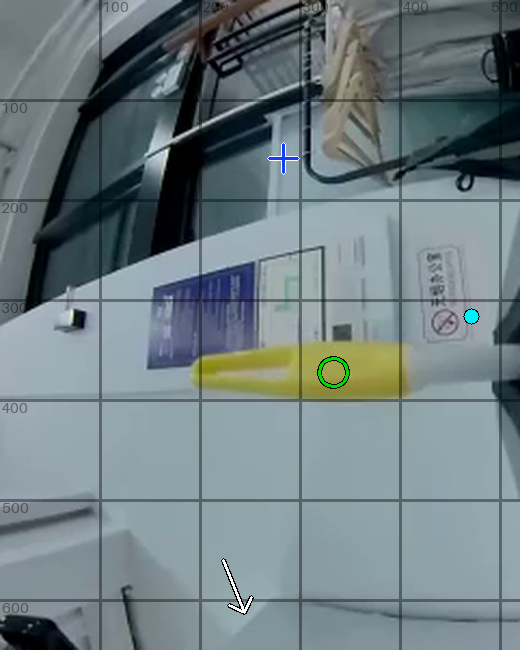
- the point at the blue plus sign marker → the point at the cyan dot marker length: 125.6cm.
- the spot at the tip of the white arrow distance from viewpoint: 80.5cm.
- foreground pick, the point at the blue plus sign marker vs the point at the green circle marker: The point at the green circle marker.
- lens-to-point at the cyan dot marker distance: 66.2cm.
